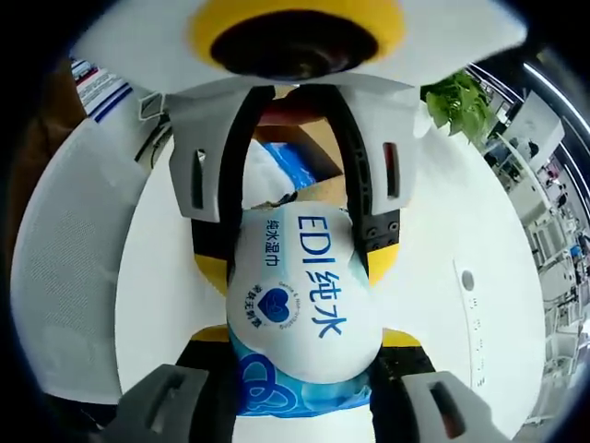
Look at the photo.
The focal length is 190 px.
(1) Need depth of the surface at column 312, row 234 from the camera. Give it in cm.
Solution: 10.6 centimeters
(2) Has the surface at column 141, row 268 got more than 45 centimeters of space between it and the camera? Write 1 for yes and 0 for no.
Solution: 0
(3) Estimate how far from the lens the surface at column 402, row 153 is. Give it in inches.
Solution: 2.6 inches
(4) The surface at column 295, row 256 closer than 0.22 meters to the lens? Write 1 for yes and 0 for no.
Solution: 1
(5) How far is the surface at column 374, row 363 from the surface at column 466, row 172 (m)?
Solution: 0.673 meters
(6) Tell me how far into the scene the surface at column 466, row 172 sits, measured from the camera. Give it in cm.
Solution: 44.2 centimeters
